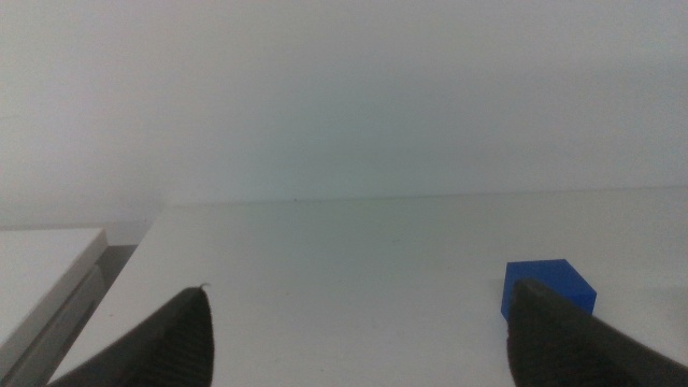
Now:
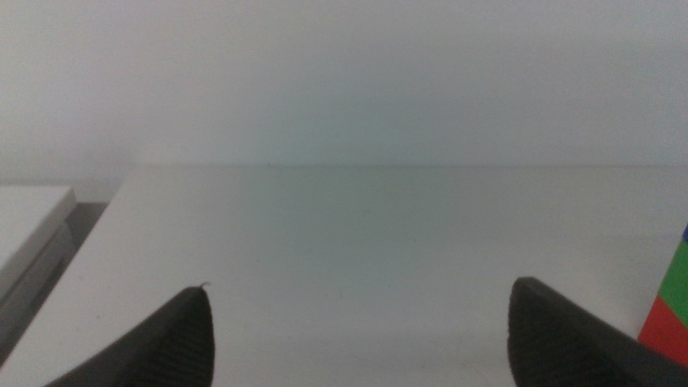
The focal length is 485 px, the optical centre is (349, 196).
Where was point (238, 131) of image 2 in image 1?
[264, 167]
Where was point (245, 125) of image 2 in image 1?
[272, 160]
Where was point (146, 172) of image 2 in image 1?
[176, 212]
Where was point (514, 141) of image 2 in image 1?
[546, 164]
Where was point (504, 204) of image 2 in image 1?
[541, 228]
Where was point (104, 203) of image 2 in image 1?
[135, 244]
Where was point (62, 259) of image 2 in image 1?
[94, 301]
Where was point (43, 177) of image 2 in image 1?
[77, 222]
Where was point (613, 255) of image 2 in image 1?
[663, 275]
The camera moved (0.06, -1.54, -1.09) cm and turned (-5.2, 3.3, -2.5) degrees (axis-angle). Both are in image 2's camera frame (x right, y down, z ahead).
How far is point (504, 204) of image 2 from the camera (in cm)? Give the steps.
Same point in image 1: (541, 228)
Lens distortion: small
Corrected for the turn = (541, 228) rotated by (5.2, -3.3, 2.5) degrees = (508, 191)
Shift in y = 191 - 204 = -13 px
Pixels from centre = 191 - 196 = -5 px
Depth = (focal length × move down - pixels from centre × move ahead) / shift = (485 × (-1.54) - (-5) × (-1.09)) / (-13) = (-746.9 - 5.45) / (-13) = -752.35 / (-13) = 57.9 cm
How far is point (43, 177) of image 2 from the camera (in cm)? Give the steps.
Same point in image 1: (77, 222)
Lens distortion: small
Corrected for the turn = (77, 222) rotated by (5.2, -3.3, 2.5) degrees = (39, 165)
Shift in y = 165 - 177 = -12 px
Pixels from centre = 165 - 196 = -31 px
Depth = (focal length × move down - pixels from centre × move ahead) / shift = (485 × (-1.54) - (-31) × (-1.09)) / (-12) = (-746.9 - 33.79) / (-12) = -780.69 / (-12) = 65.1 cm
